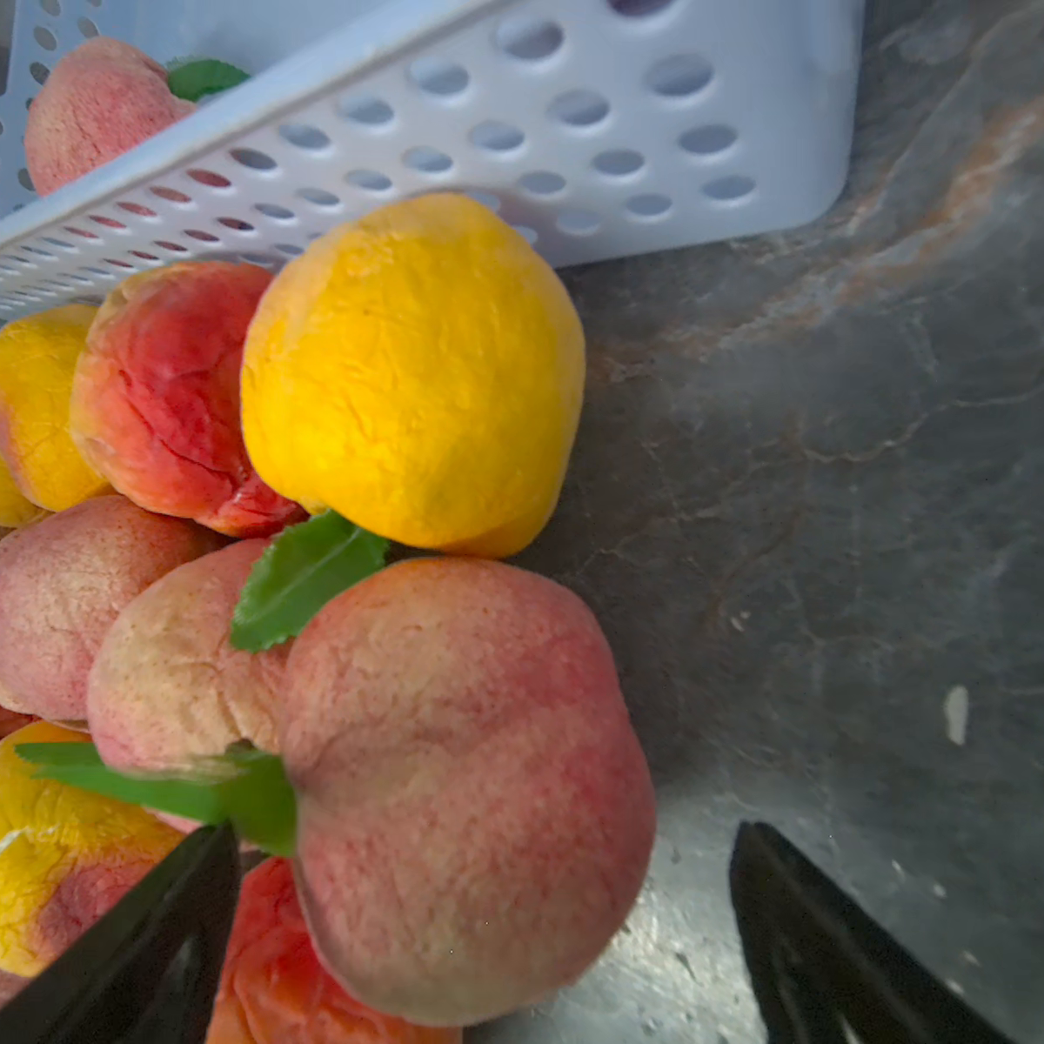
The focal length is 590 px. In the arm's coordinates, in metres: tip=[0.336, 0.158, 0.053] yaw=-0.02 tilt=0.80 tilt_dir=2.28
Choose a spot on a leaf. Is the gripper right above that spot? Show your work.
Leaf: at (264, 803)
Spot straight below the gripper: (487, 851)
Offset right in the image ≈ -0.026 m
Offset up in the image ≈ 0.008 m
Image right, in the arm's axes = (cos(yaw), sin(yaw)) = (cos(-0.02), sin(-0.02)) = (1.000, -0.020)
Image up, in the arm's axes = (-sin(yaw), cos(yaw)) = (0.020, 1.000)
Move = offset right × image right + offset up × image up = -0.026 × (1.000, -0.020) + 0.008 × (0.020, 1.000) = (-0.026, 0.009) m
Goal = tip + move = (0.336, 0.158) + (-0.026, 0.009) = (0.310, 0.167) m
Length of the move = √((-0.026)² + 0.009²) = 0.028 m
Lined up (within 0.02 m)? 0.028 ≥ 0.02, so no
